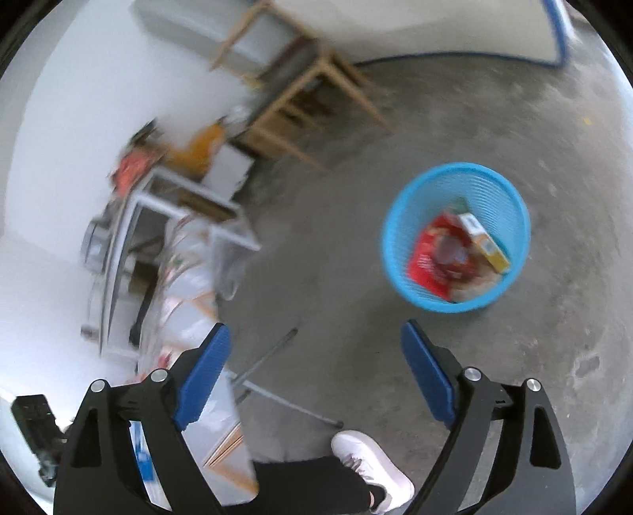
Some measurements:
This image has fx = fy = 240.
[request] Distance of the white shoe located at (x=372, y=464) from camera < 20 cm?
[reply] No
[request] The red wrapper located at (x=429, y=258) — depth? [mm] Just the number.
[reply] 420
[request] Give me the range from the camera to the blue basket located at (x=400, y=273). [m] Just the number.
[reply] 0.388
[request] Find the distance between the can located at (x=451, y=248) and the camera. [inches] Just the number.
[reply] 15.5
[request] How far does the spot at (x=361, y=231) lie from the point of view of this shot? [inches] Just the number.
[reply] 29.6
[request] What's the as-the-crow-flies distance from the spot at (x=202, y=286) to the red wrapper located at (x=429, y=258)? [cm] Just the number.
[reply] 44.9
